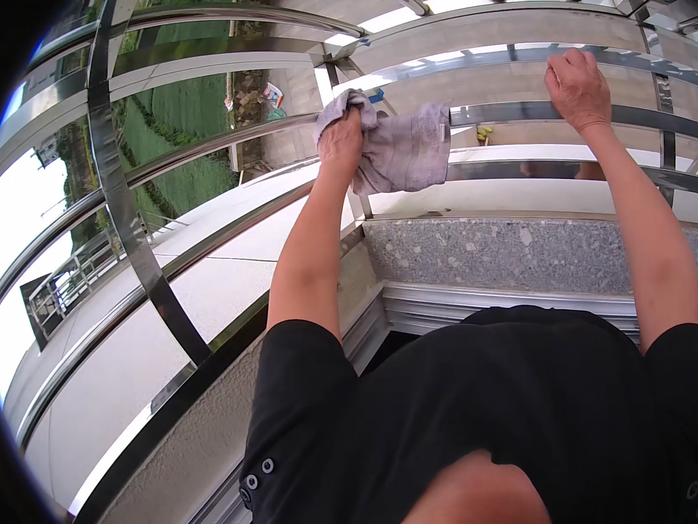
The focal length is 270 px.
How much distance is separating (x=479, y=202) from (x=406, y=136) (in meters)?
0.27

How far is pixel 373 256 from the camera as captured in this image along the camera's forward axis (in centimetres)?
56.1

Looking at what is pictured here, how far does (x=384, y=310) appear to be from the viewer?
1.919ft

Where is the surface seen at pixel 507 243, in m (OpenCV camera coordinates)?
(0.256, -0.031, 0.385)

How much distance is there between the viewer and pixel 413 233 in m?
0.48

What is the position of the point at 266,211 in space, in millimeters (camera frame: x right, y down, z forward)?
(-120, -71, 368)

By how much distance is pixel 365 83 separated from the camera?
1.431ft

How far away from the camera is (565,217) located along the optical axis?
31.0 centimetres

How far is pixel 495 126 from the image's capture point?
13.314ft

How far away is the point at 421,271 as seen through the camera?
51.1cm

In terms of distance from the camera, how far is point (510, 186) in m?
0.53

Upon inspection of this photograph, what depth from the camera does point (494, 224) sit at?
1.267ft

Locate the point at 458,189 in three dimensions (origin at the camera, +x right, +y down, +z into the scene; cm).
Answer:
(27.7, -18.9, 63.4)
